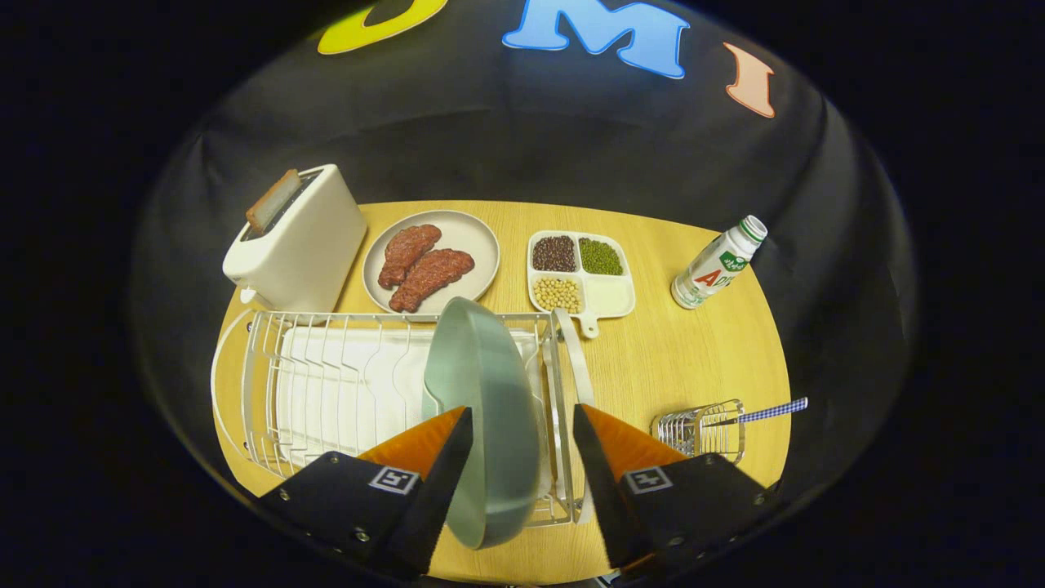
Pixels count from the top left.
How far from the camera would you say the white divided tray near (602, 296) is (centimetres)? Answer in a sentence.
It's roughly 35.7 cm from the lens.

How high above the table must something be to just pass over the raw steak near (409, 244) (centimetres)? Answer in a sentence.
Its top is 2.8 cm up.

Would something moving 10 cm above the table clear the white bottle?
No.

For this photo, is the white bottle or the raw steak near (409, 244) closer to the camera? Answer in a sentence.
The white bottle is in front.

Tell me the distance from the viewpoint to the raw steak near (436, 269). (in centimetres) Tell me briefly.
34.0 cm, roughly.

